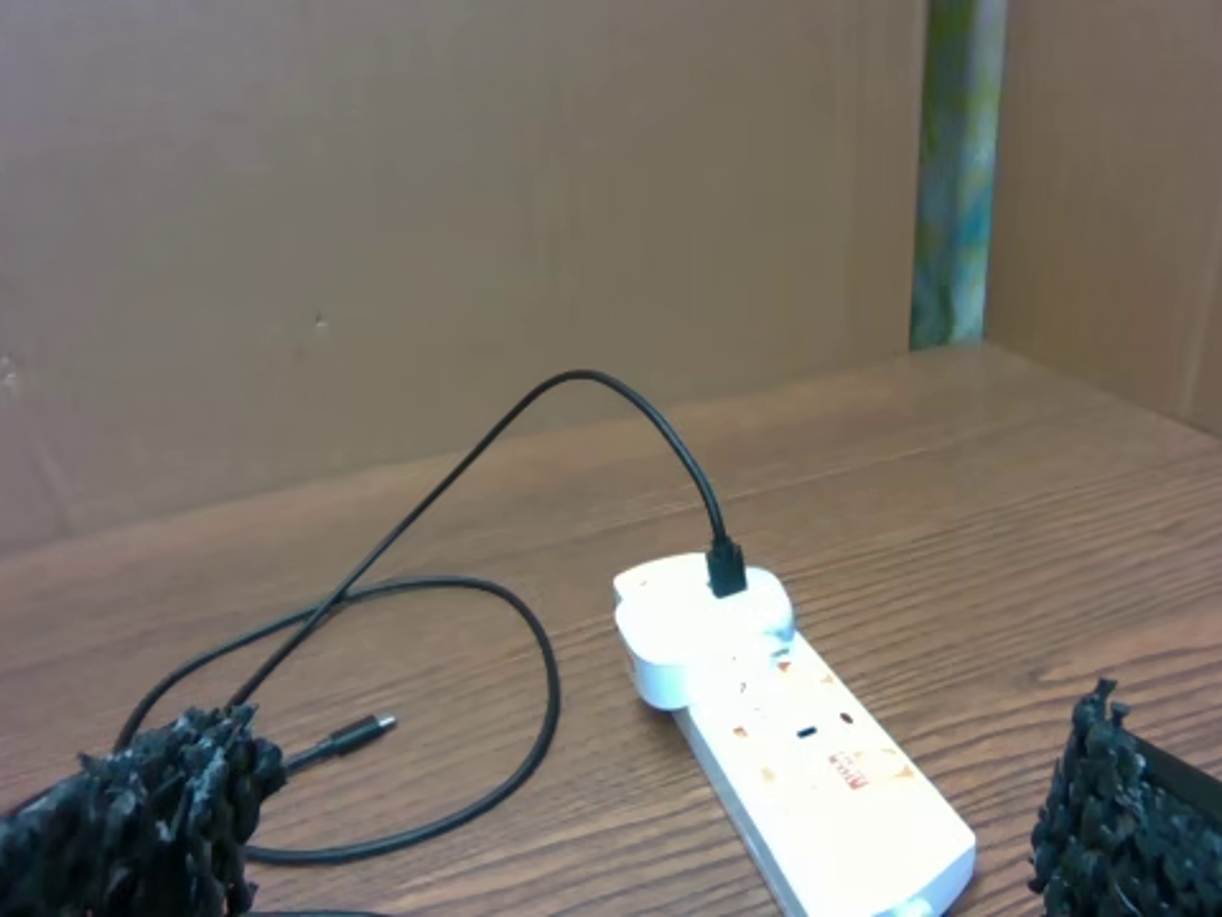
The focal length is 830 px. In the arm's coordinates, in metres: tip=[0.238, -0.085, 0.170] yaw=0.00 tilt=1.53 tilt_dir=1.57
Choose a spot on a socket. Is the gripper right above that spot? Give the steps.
Socket: pixel (808, 750)
Where the gripper would land: below the picture
Gap right in the picture ≈ 0.039 m
Gap up in the picture ≈ 0.150 m
Picture right, in the arm's axes = (cos(yaw), sin(yaw)) = (cos(0.00), sin(0.00)) = (1.000, 0.000)
Picture up, in the arm's axes = (-sin(yaw), cos(yaw)) = (0.000, 1.000)
Move = gap right × picture right + gap up × picture up = 0.039 × (1.000, 0.000) + 0.150 × (0.000, 1.000) = (0.039, 0.150) m
Target = tip + move = (0.238, -0.085) + (0.039, 0.150) = (0.277, 0.065) m
Distance to move = √(0.039² + 0.150²) = 0.155 m
Lined up (within 0.02 m)? 0.155 ≥ 0.02, so no
